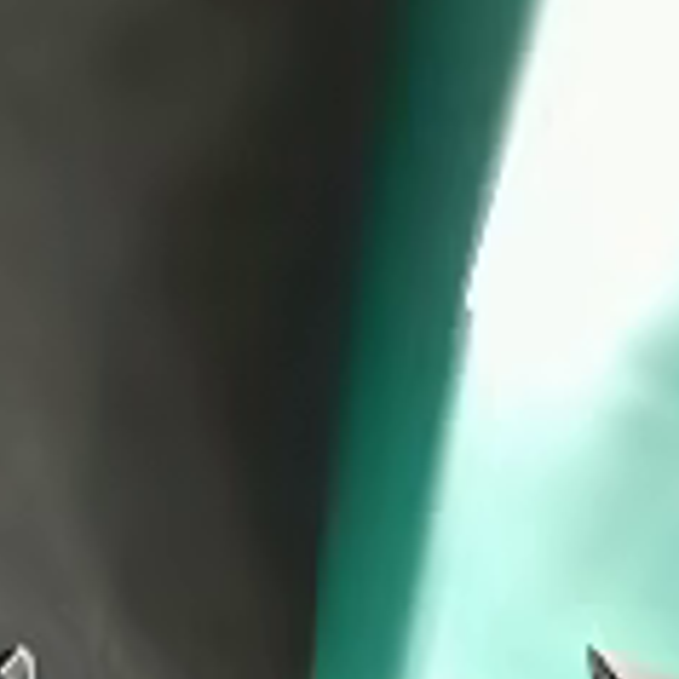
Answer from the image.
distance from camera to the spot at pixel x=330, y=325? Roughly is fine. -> ~8 in
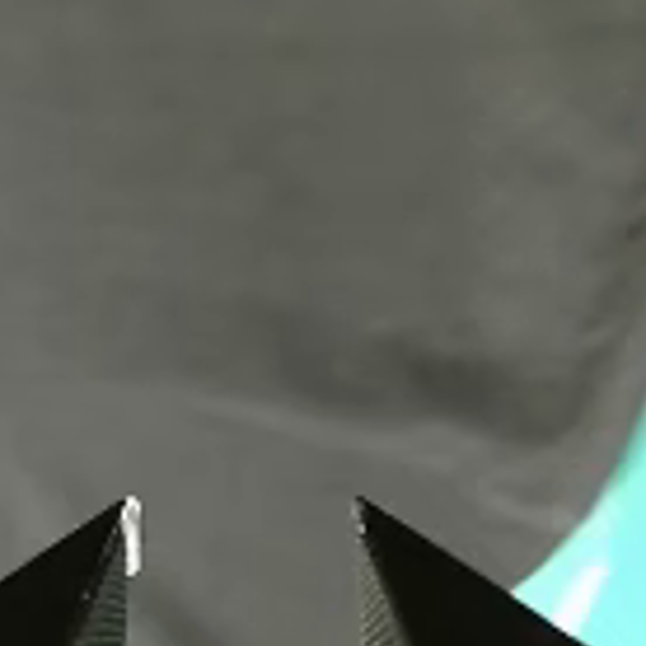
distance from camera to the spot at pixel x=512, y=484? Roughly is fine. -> ~11 in
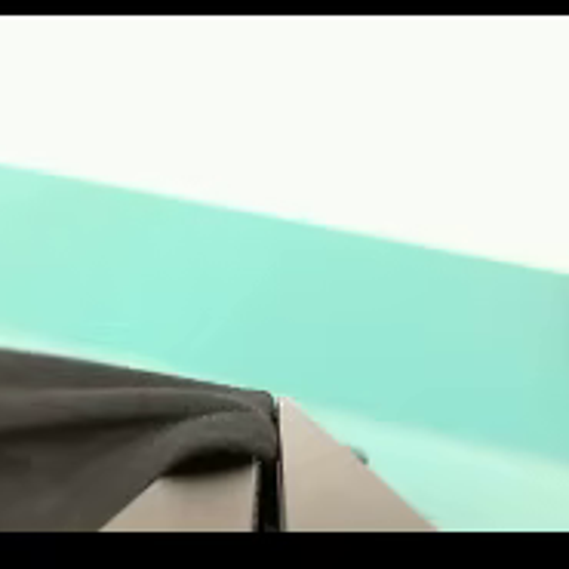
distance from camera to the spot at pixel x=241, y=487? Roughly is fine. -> ~5 in
